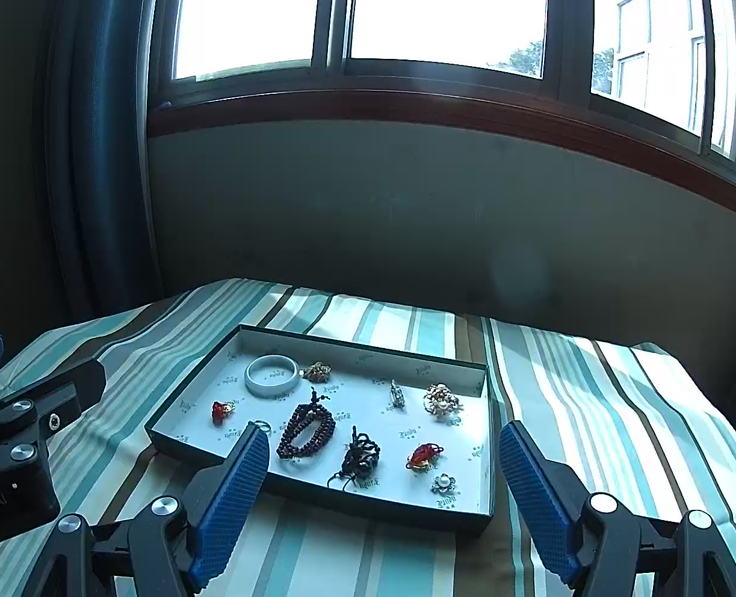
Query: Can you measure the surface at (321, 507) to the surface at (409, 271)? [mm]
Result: 671 mm
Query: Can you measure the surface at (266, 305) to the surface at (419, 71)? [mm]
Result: 673 mm
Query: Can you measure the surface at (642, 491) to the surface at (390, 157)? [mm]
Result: 767 mm
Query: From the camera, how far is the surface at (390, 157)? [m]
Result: 0.782 m
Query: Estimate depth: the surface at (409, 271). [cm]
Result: 88.9 cm
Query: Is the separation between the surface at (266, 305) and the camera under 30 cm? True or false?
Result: False
